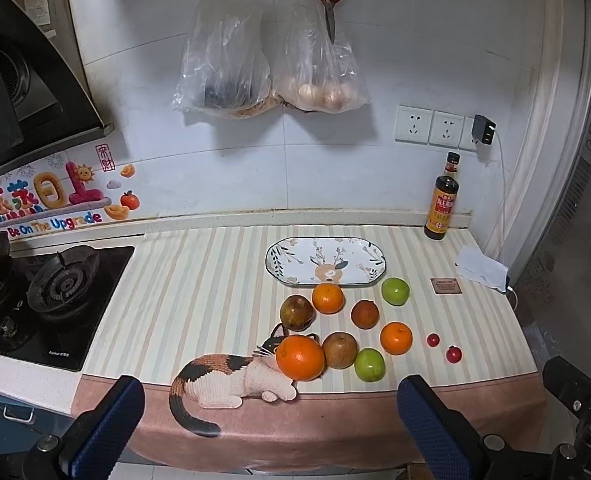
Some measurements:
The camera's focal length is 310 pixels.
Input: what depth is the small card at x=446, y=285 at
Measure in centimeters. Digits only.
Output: 65.3
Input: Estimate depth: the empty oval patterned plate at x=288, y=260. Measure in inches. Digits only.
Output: 27.9
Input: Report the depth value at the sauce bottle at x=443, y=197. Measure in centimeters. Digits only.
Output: 70.1
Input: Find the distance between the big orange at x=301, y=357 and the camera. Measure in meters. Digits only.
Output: 0.457
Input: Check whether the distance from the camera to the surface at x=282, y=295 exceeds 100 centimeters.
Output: nope
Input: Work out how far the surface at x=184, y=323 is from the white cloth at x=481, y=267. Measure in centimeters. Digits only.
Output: 71.4
